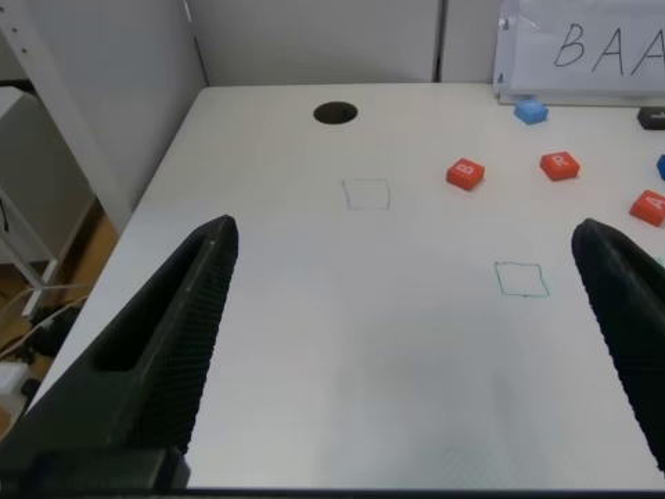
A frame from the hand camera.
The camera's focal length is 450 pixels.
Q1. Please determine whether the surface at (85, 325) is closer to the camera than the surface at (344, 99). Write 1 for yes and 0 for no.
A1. 1

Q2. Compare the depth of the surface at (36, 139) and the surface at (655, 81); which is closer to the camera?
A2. Between the surface at (36, 139) and the surface at (655, 81), the lens is nearest to the surface at (655, 81).

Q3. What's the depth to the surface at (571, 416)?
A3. The surface at (571, 416) appears at a camera distance of 29.6 cm.

